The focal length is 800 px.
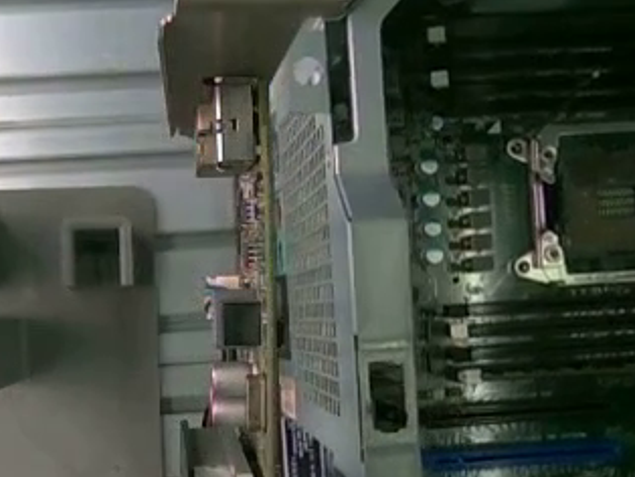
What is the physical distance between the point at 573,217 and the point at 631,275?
4.0 centimetres

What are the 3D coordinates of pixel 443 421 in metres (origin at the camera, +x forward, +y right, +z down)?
(0.381, 0.059, 0.086)

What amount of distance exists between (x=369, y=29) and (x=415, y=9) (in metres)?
0.143

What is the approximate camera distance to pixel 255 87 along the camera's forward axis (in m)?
0.147

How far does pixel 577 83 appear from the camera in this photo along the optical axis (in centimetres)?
40.8

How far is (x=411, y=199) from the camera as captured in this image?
38.9 centimetres

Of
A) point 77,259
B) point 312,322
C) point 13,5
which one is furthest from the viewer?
point 13,5

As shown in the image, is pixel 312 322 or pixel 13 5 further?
pixel 13 5

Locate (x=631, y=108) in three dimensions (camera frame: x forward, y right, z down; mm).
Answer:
(412, 146, -60)

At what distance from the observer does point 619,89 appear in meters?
0.411

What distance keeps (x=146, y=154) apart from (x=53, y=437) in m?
0.145

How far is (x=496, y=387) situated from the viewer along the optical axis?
0.387 m

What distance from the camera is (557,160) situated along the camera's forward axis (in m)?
0.402

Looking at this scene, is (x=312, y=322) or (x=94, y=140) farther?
(x=94, y=140)

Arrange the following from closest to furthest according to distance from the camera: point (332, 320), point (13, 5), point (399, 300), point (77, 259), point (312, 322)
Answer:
point (399, 300), point (332, 320), point (312, 322), point (77, 259), point (13, 5)

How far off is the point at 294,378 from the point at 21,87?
0.635ft

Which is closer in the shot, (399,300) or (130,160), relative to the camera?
(399,300)

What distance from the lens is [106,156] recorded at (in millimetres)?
384

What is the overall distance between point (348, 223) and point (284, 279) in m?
0.131

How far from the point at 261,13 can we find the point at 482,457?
0.993 feet

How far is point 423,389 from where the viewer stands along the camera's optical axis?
38.2cm

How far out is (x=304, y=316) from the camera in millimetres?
308

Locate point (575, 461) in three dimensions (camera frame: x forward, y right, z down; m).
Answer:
(0.391, 0.121, 0.107)
